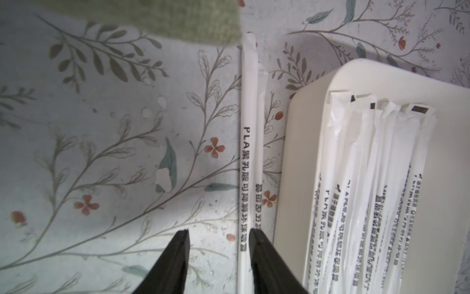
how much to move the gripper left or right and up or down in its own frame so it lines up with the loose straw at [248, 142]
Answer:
Right 1.8 cm, up 3.6 cm
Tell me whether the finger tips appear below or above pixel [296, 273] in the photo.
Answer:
Above
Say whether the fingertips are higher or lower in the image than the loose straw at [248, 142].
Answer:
Lower
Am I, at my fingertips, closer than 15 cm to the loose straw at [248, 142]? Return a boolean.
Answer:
True
